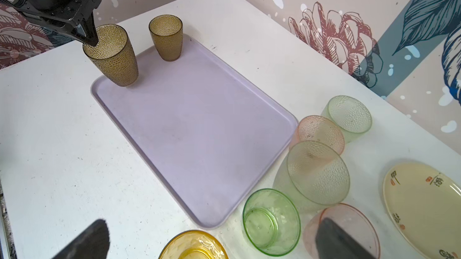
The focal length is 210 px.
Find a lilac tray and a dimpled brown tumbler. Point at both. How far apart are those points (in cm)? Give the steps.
Lilac tray: pixel (209, 131), depth ≈ 41.8 cm
Dimpled brown tumbler: pixel (115, 40), depth ≈ 40.4 cm
Difference in the image plane ≈ 24.4 cm
Depth difference = 41.8 - 40.4 = 1.4 cm
Distance = sqrt(difference in the image plane^2 + depth difference^2) = sqrt(24.4^2 + 1.4^2) = 24.4 cm
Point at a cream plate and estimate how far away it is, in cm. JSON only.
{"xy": [437, 216], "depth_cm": 34.8}
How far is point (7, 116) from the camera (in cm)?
42.1
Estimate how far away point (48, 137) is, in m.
0.400
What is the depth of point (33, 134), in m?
0.403
